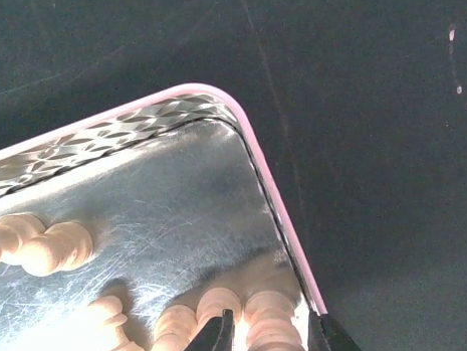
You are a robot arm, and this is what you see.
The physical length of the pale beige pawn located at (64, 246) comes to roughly 2.1 cm.
